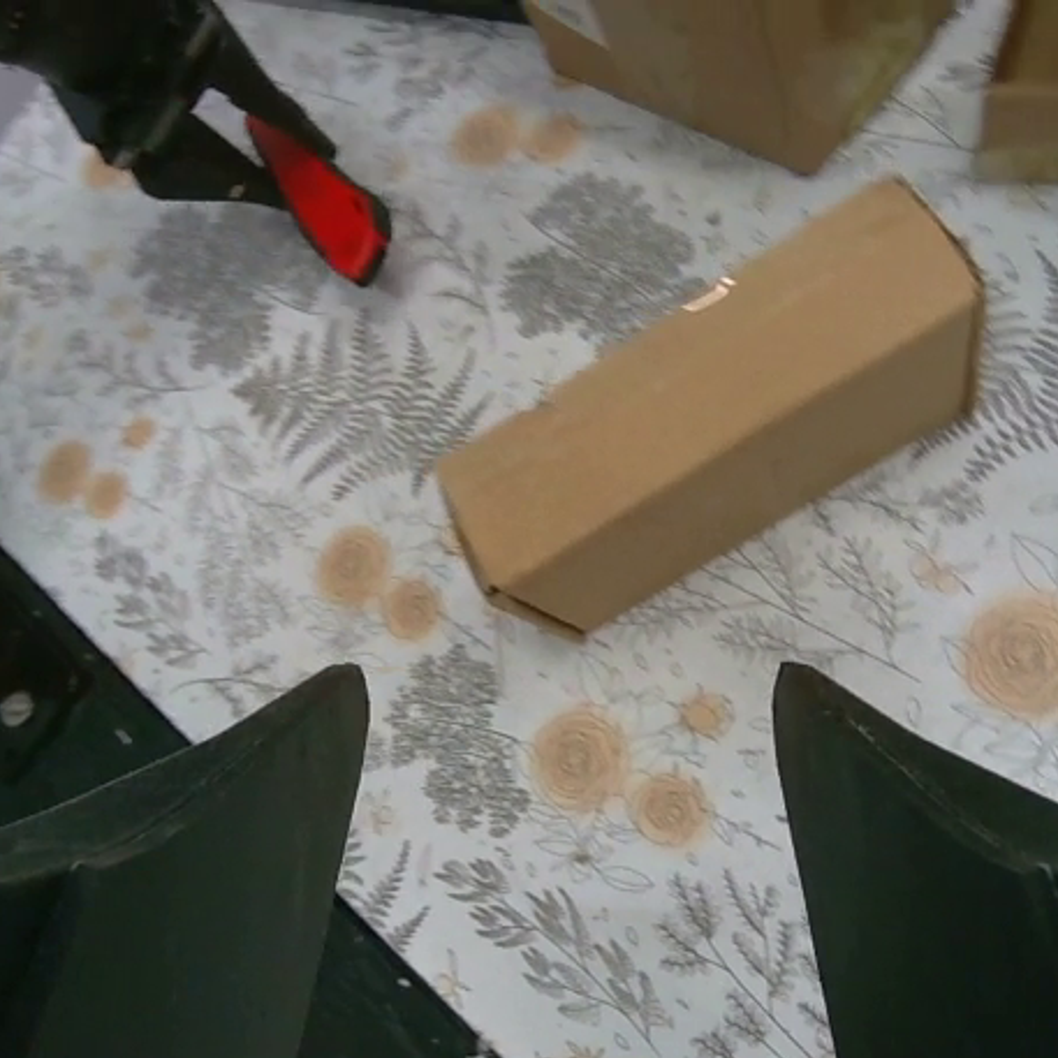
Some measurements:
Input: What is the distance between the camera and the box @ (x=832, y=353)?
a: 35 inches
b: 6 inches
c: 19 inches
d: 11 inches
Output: d
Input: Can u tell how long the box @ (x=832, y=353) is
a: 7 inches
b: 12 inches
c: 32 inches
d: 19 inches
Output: a
